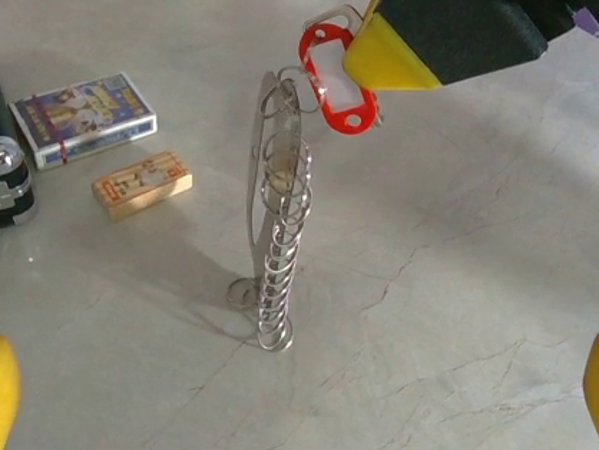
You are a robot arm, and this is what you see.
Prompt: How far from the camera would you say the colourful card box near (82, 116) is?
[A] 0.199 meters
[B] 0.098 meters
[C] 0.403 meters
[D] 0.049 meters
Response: [C] 0.403 meters

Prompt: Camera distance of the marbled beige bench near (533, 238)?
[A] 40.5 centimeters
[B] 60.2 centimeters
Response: [A] 40.5 centimeters

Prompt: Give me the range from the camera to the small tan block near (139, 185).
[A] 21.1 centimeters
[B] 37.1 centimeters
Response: [B] 37.1 centimeters

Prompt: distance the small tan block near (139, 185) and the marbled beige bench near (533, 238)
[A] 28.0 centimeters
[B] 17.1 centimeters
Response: [A] 28.0 centimeters

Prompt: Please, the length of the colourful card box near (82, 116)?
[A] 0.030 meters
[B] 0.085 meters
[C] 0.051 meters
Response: [B] 0.085 meters

